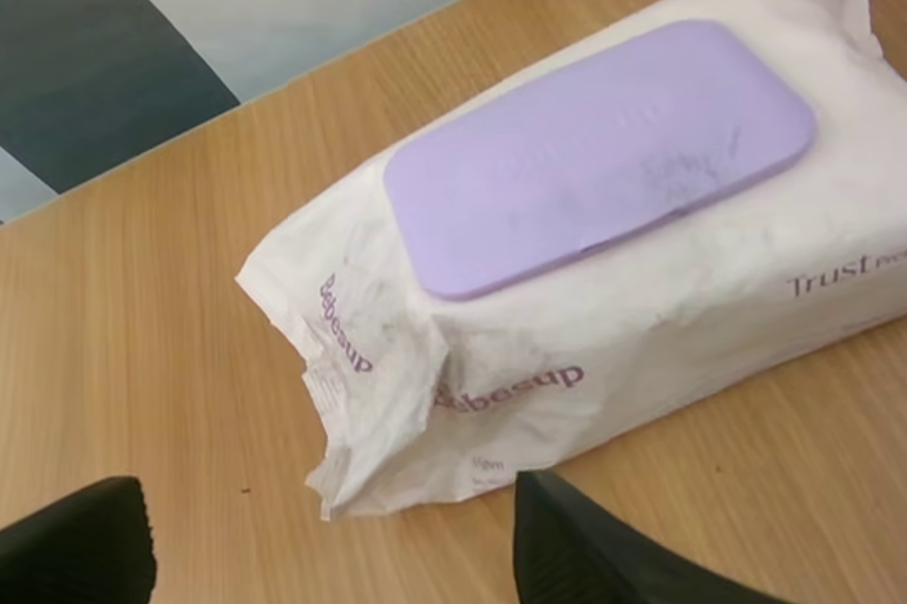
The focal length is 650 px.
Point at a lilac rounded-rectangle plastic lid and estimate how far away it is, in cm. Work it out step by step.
Position in the image: (626, 139)
Edge pixels: (401, 237), (776, 75)
Apparent size = sqrt((776 - 401)^2 + (237 - 75)^2) = 408 px
Real size ≈ 11.1 cm
Depth = focal length * real size / apparent size = 650 * 11.1 / 408 = 17.7 cm
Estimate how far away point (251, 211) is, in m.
0.330
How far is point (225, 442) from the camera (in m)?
0.281
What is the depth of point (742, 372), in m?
0.202
